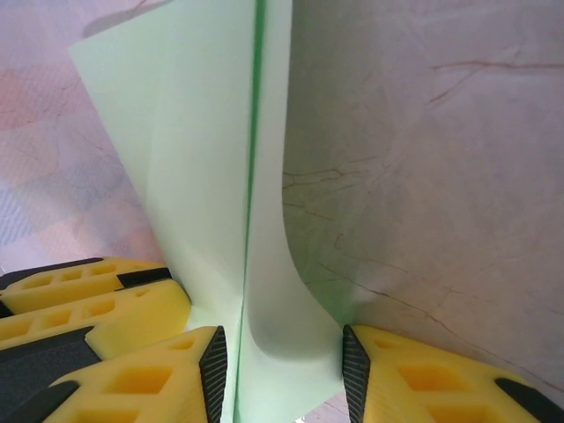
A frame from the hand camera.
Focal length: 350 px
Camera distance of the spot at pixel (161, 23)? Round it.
8cm

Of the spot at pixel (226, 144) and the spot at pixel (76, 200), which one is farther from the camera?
The spot at pixel (76, 200)

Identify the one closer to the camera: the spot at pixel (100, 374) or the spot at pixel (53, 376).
The spot at pixel (100, 374)

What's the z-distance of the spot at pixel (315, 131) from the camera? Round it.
7cm

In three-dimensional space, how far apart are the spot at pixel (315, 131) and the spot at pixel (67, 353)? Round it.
9cm

